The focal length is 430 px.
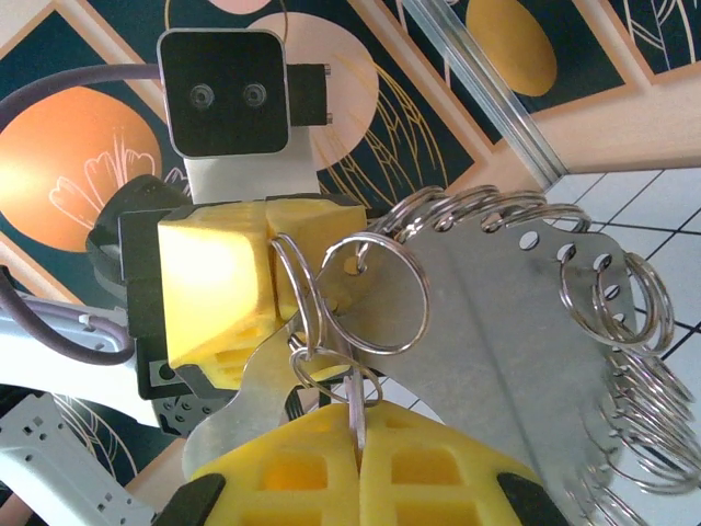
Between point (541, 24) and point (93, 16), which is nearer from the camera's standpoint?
point (541, 24)

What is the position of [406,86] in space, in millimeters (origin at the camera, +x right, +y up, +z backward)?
(96, 308, -732)

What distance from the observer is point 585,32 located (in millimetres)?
512

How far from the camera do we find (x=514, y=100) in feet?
2.38

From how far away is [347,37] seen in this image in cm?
70.6

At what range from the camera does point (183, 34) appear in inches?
5.56

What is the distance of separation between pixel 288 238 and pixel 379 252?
0.02 m

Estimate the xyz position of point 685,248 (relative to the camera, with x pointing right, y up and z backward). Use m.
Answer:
(0.324, 0.019, -0.414)

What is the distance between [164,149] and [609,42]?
63.6 cm

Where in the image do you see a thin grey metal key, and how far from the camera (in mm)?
(355, 408), 82 mm

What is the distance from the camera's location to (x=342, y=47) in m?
0.71

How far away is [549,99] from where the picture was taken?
657mm

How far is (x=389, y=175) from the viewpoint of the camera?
0.75 meters

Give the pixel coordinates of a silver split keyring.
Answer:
(299, 293)

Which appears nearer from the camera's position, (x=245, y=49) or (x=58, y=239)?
(x=245, y=49)

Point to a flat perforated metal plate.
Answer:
[515, 329]

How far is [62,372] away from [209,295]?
25.4 centimetres

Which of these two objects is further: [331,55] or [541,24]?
[331,55]

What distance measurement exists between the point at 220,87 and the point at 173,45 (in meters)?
0.02

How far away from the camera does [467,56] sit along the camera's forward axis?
71.2 centimetres
